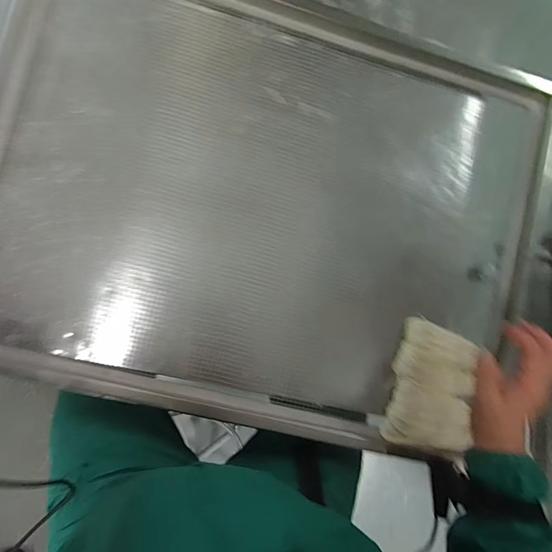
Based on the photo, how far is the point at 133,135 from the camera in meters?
0.484

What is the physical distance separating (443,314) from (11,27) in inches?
28.29

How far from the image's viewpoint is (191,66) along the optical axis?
51.4 cm

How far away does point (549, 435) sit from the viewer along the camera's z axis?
104.4 centimetres

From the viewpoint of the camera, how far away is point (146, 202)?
48.9cm

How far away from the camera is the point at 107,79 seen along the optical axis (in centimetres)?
47.7

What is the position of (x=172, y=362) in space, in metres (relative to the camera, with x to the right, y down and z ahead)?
(-0.147, 0.121, 0.474)

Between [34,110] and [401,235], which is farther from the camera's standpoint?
[401,235]

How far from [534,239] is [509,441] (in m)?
0.319

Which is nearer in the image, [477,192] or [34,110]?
[34,110]

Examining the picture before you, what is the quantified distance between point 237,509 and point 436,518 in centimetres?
28.2

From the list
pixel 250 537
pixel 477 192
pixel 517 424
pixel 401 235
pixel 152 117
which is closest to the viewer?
pixel 250 537

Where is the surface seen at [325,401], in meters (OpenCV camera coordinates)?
(0.066, 0.183, 0.517)

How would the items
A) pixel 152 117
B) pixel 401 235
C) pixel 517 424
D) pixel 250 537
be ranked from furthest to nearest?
pixel 401 235, pixel 152 117, pixel 517 424, pixel 250 537

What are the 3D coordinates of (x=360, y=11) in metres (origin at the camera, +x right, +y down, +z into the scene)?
(0.120, -0.395, 0.575)

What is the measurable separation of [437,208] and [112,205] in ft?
1.575

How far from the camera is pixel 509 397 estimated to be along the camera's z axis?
434 mm

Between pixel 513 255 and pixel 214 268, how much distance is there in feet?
1.472

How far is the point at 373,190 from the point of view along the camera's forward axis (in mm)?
568

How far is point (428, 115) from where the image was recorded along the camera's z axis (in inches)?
22.35

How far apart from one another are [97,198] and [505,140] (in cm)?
65.8

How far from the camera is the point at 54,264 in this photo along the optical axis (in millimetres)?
453
